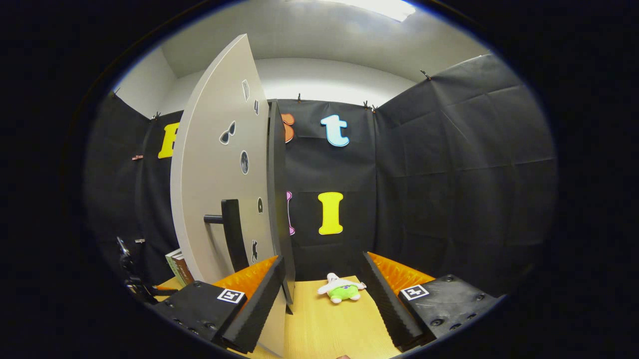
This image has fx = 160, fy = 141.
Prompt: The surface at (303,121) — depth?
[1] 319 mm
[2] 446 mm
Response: [2] 446 mm

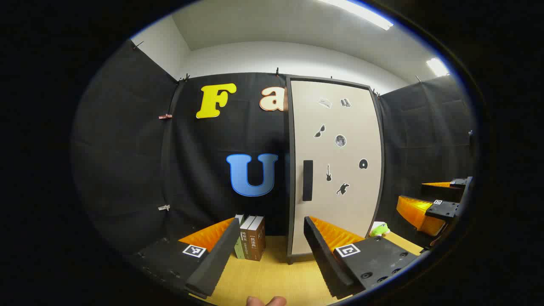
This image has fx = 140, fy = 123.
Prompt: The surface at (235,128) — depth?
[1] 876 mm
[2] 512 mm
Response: [1] 876 mm

